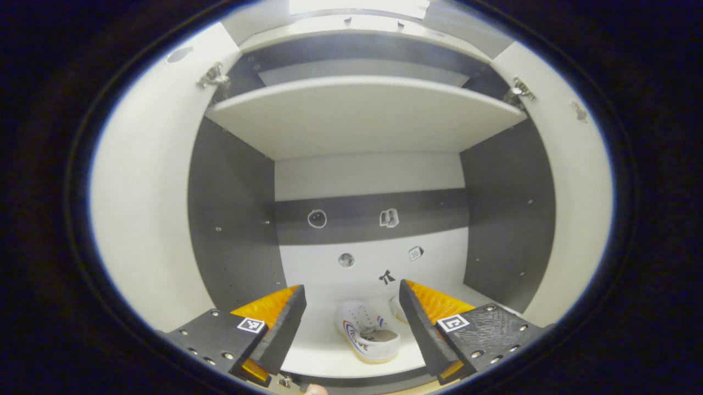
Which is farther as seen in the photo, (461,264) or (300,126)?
(461,264)

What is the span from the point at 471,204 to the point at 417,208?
171 mm

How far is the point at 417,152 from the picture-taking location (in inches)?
16.44

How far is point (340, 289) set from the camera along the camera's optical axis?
0.39 m

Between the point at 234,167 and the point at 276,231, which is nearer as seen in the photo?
the point at 234,167

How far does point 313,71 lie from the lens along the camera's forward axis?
0.939 feet

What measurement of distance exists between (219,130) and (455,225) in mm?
558

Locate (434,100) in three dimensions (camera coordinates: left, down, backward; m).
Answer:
(-0.121, -0.162, -0.196)

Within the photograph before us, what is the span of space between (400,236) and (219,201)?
379 millimetres

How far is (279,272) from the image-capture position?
1.198 feet

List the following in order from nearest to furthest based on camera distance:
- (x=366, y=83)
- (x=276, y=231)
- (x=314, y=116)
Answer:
1. (x=366, y=83)
2. (x=314, y=116)
3. (x=276, y=231)

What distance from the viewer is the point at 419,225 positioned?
1.323ft

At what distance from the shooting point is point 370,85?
0.570 ft

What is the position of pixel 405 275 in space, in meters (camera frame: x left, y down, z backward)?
(-0.139, 0.225, -0.396)

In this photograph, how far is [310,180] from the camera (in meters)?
0.40

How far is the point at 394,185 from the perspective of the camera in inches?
16.04

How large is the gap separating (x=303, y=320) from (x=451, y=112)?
58.6 centimetres

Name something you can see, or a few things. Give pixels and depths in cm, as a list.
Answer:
- shoe cabinet (230,219): 22.3 cm
